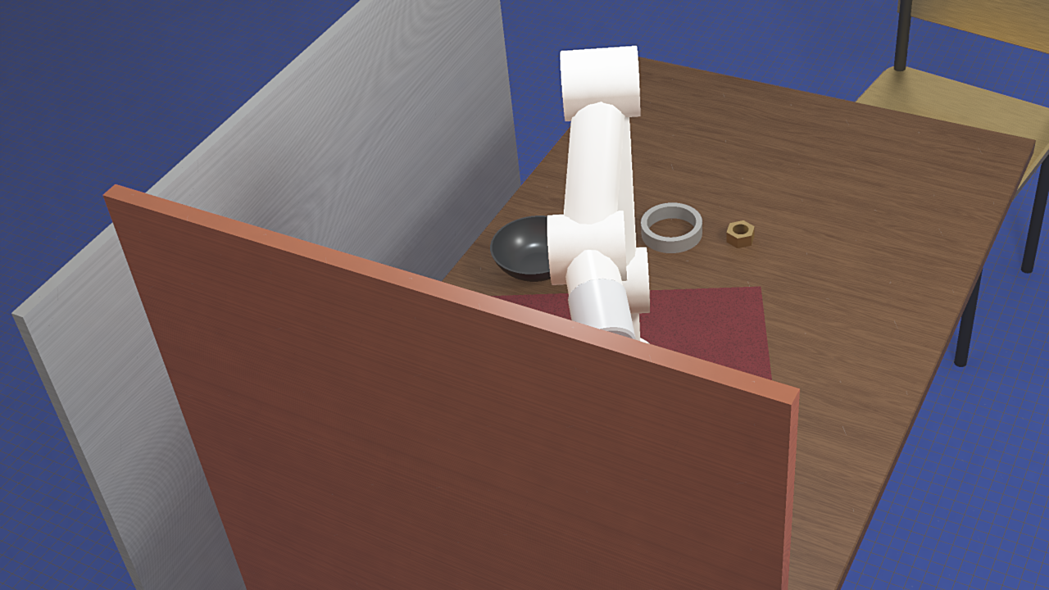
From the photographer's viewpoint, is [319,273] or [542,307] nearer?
[319,273]

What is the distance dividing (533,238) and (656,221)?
0.20 meters

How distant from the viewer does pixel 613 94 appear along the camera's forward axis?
1.70 m

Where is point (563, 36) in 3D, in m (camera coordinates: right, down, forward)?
(0.122, -0.813, 4.432)

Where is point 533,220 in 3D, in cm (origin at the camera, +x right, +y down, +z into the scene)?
(1.3, -11.6, 218.9)

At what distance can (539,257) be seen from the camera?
2176mm

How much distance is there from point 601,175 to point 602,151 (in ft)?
0.10

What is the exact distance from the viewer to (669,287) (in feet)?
6.91

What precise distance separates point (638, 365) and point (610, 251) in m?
0.49

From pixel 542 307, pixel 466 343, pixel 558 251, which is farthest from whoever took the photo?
pixel 542 307

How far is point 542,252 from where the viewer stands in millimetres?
2184

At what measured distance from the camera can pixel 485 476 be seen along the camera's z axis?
1.45 meters

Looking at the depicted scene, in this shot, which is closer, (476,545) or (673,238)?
(476,545)

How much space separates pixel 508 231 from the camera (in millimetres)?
2182

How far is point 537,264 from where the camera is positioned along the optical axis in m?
2.17

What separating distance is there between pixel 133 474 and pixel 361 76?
2.418 feet

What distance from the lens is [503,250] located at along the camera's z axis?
217.1 cm

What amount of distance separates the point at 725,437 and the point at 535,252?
0.99m

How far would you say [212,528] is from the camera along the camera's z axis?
2.28 m

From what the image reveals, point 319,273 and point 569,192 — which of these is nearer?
point 319,273

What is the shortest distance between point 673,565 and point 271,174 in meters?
1.04

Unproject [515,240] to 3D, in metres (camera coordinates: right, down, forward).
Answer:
(-0.013, -0.085, 2.189)

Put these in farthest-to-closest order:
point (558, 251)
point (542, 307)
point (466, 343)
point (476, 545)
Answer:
1. point (542, 307)
2. point (558, 251)
3. point (476, 545)
4. point (466, 343)
